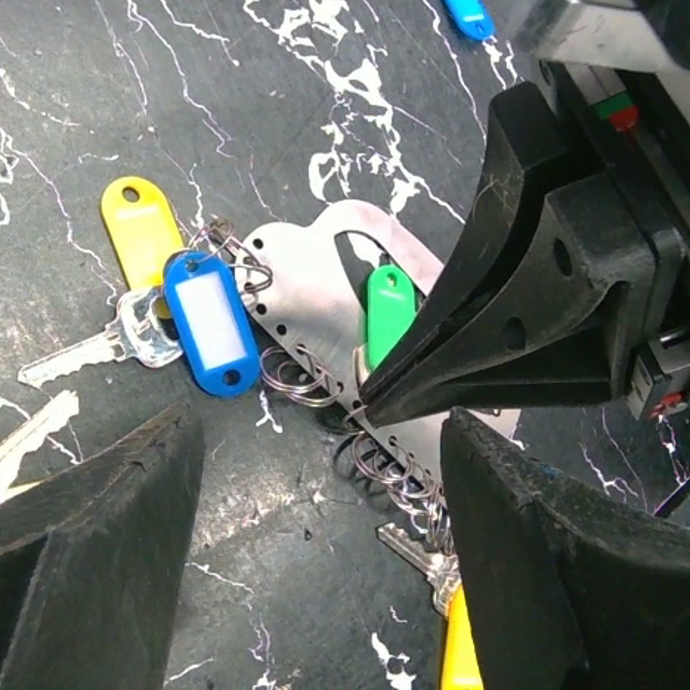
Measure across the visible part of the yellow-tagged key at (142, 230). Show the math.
Actual size ≈ 2.1 cm
Edges: (113, 241), (174, 219)
Size in the image = √((174 − 113)² + (241 − 219)²) = 65 px
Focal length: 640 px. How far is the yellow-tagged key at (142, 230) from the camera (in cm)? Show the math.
Depth = focal length × actual size ÷ size in the image = 640 × 2.1 ÷ 65 = 20.7 cm
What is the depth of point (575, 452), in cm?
29.5
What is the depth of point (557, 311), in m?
0.136
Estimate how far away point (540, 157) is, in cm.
12.8
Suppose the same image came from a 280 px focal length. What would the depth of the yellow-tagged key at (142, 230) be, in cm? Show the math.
Depth = focal length × actual size ÷ size in the image = 280 × 2.1 ÷ 65 = 9.0 cm
